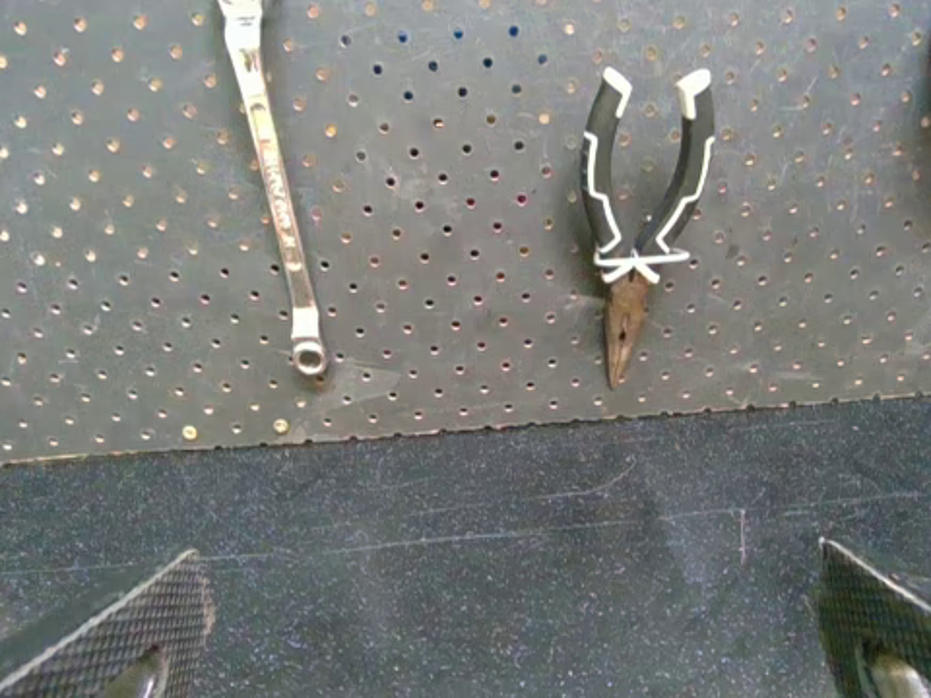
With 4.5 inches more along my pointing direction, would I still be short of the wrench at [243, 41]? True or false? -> True.
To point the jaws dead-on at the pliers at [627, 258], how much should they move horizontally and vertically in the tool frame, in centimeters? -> Right: 5.1 centimeters; down: 2.4 centimeters.
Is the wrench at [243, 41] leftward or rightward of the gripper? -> Left.
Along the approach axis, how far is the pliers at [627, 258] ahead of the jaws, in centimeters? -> 23.3 centimeters.
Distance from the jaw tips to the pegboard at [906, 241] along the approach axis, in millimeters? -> 273 millimeters.
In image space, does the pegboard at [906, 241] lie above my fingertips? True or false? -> True.
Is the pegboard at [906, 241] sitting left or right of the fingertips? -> Right.
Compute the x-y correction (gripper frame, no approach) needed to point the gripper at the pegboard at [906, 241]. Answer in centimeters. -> Right: 20.6 centimeters; down: 2.4 centimeters.
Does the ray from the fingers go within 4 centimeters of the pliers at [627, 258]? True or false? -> False.
